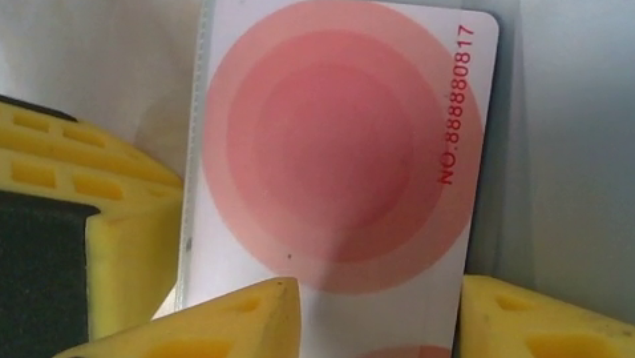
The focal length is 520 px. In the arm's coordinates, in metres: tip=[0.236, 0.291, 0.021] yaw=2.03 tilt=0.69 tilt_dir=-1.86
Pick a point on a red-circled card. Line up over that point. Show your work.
Red-circled card: pixel (335, 153)
Spot straight below the gripper: (386, 298)
Gap right in the image ≈ -0.010 m
Gap up in the image ≈ 0.026 m
Image right, in the arm's axes = (cos(yaw), sin(yaw)) = (cos(2.03), sin(2.03)) = (-0.443, 0.896)
Image up, in the arm's axes = (-sin(yaw), cos(yaw)) = (-0.896, -0.443)
Move = gap right × image right + gap up × image up = -0.010 × (-0.443, 0.896) + 0.026 × (-0.896, -0.443) = (-0.019, -0.020) m
Goal = tip + move = (0.236, 0.291) + (-0.019, -0.020) = (0.217, 0.271) m
Length of the move = √((-0.019)² + (-0.020)²) = 0.028 m
Lined up already (within 0.02 m)? 0.028 ≥ 0.02, so no
